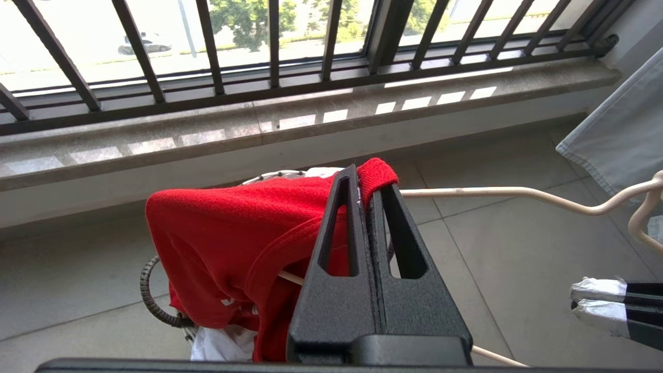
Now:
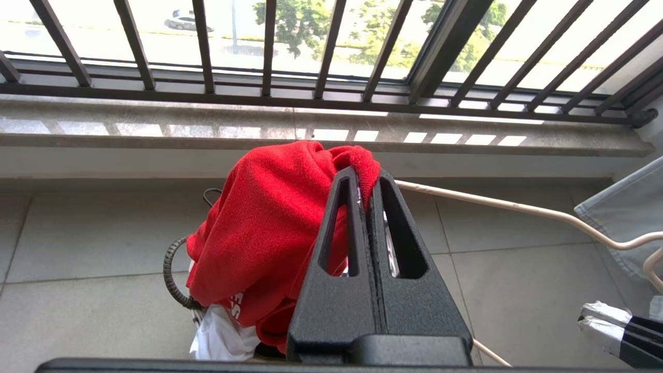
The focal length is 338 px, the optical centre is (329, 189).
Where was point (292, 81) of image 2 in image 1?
[245, 74]
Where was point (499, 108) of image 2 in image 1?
[462, 62]
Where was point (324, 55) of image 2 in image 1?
[270, 42]
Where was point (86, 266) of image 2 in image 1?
[72, 308]
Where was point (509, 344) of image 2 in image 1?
[517, 295]
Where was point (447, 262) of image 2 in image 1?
[441, 227]
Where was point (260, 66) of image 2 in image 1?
[207, 66]
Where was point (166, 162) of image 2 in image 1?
[132, 184]
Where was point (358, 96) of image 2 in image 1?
[316, 77]
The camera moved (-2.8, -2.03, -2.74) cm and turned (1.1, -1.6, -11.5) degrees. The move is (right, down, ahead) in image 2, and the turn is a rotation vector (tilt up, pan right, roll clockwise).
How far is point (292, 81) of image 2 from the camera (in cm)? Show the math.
In image 1: (245, 74)
Lens distortion: small
Corrected for the turn = (245, 74) rotated by (-1.1, 1.6, 11.5) degrees = (279, 68)
Shift in x = 279 - 292 = -13 px
Pixels from centre = 279 - 329 = -50 px
Depth = (focal length × move right - pixels from centre × move ahead) / shift = (338 × (-2.8) - (-50) × (-2.74)) / (-13) = (-946.4 - 137) / (-13) = -1083.4 / (-13) = 83.3 cm
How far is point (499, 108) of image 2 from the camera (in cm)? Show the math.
In image 1: (462, 62)
Lens distortion: small
Corrected for the turn = (462, 62) rotated by (-1.1, 1.6, 11.5) degrees = (494, 98)
Shift in y = 98 - 108 = -10 px
Pixels from centre = 98 - 189 = -91 px
Depth = (focal length × move down - pixels from centre × move ahead) / shift = (338 × (-2.03) - (-91) × (-2.74)) / (-10) = (-686.14 - 249.34) / (-10) = -935.48 / (-10) = 93.5 cm
